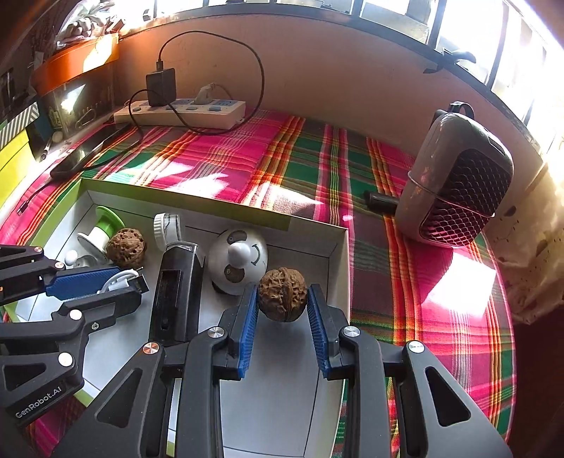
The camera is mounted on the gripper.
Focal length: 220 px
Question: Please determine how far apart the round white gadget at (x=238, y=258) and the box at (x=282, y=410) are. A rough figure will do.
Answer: 10 cm

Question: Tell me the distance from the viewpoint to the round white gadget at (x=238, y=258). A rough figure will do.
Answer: 13 cm

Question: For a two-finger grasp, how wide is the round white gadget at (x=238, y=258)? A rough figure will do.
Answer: 4 cm

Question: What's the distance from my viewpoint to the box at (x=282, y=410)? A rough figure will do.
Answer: 9 cm

